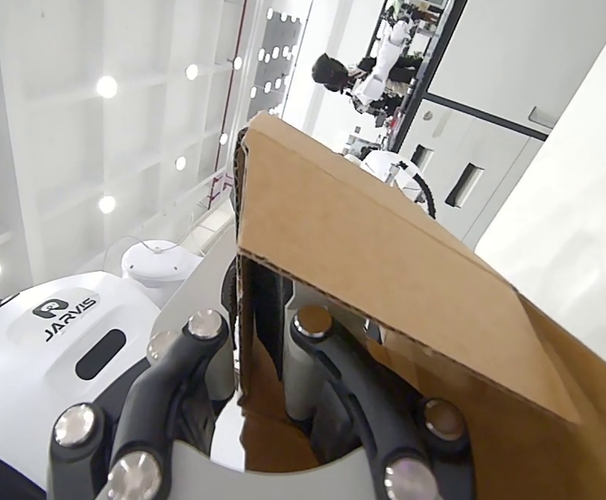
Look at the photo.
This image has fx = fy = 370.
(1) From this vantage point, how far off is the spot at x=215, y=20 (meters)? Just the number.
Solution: 5.098
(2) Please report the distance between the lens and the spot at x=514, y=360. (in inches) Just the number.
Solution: 3.6
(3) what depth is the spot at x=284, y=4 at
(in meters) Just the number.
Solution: 5.874
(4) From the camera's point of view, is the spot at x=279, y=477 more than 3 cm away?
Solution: Yes.
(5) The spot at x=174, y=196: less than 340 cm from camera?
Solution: No.
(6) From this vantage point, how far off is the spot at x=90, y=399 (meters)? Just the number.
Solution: 0.349
